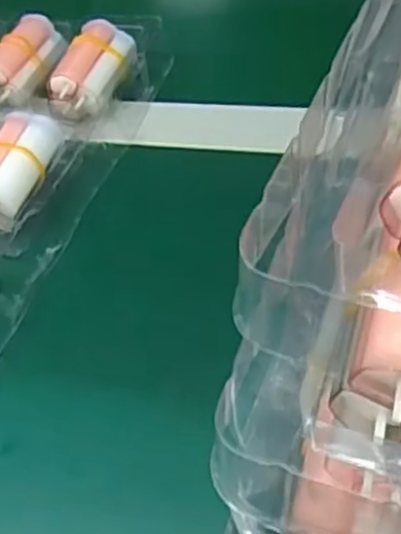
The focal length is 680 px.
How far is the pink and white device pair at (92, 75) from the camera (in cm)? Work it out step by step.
Endpoints: (117, 27), (62, 117)
Actual size: about 6.3 cm
Apparent size = sqrt((117 - 62)^2 + (117 - 27)^2) = 105 px
Depth = focal length * actual size / apparent size = 680 * 6.3 / 105 = 40.8 cm
